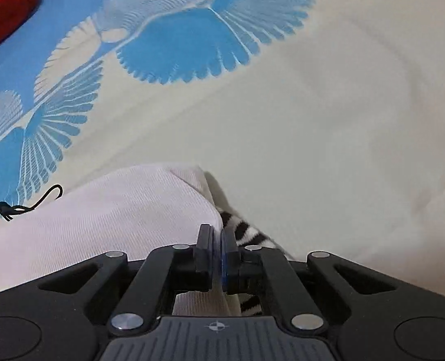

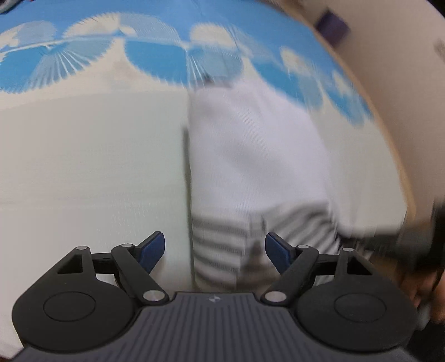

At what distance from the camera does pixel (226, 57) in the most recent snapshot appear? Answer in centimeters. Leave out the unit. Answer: 40.9
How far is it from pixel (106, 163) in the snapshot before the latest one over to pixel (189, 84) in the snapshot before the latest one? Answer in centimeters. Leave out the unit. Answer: 10.6
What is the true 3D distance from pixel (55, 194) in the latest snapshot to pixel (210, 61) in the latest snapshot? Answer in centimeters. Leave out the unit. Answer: 37.7
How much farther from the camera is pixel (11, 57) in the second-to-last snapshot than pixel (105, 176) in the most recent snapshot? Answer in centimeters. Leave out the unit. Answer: 28.5
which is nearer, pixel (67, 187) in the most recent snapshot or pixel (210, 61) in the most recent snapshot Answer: pixel (67, 187) in the most recent snapshot
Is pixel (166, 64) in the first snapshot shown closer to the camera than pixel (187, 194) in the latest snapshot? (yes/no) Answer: no
